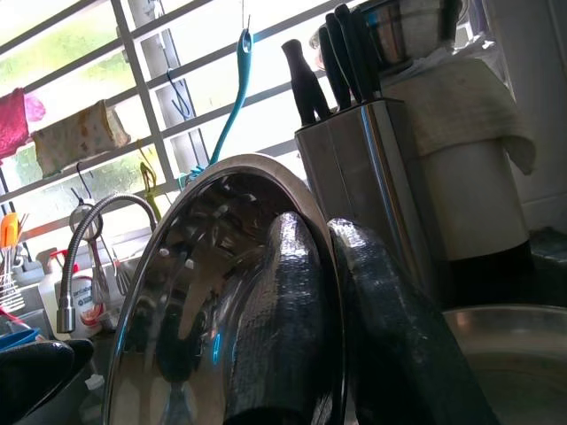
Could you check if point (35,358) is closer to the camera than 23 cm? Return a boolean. true
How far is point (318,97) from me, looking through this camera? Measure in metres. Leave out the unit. 0.407
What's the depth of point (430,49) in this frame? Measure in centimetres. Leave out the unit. 42.4
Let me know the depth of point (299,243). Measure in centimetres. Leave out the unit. 7.7
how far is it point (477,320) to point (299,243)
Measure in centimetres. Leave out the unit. 26.2
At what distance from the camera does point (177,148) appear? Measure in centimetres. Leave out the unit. 74.8
